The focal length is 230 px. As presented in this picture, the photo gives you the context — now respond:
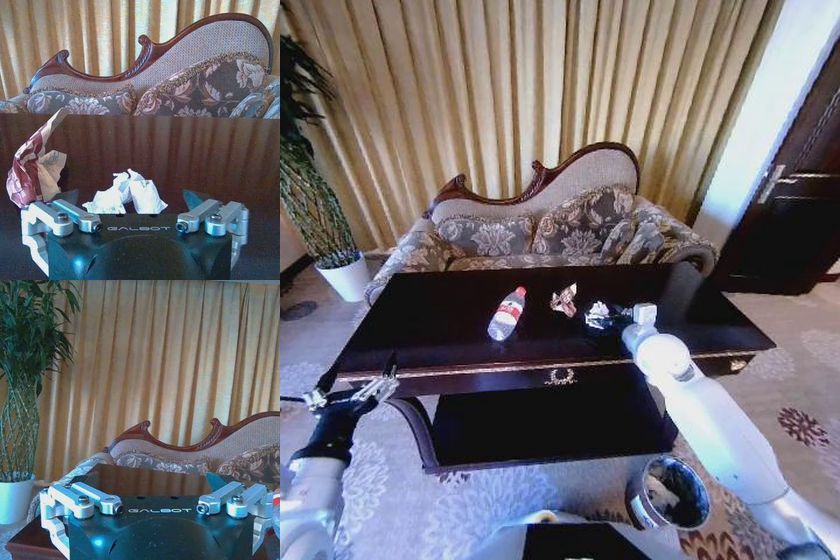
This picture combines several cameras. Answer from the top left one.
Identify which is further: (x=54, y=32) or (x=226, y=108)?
(x=54, y=32)

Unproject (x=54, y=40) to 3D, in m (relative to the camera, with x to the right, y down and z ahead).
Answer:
(-0.781, -0.911, 2.023)

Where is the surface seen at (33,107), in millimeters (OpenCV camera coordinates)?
(-674, -206, 1391)

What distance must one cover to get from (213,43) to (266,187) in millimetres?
1369

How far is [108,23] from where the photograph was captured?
193.5 cm

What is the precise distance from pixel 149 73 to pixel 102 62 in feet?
2.344

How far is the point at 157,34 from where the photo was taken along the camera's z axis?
77.32 inches

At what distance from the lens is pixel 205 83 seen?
4.286 ft

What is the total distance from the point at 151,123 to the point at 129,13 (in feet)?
5.927

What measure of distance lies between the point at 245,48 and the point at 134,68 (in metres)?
0.682

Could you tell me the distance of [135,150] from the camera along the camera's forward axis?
32.8 centimetres

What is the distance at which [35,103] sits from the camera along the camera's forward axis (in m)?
1.387

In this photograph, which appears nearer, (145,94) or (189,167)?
(189,167)

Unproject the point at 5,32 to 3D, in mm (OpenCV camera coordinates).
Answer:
(-1251, -1001, 2005)

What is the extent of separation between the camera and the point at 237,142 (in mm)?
355

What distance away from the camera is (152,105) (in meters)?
1.343

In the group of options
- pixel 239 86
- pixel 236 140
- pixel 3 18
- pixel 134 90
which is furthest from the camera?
pixel 3 18

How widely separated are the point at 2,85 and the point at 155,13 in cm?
163.2

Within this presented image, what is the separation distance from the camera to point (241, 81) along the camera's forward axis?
1.273 meters

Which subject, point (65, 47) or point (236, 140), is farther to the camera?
point (65, 47)

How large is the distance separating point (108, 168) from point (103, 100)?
3.902ft

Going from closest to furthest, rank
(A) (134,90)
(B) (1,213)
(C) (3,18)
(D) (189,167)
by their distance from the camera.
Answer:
(B) (1,213) < (D) (189,167) < (A) (134,90) < (C) (3,18)

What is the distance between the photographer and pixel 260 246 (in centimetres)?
18.2
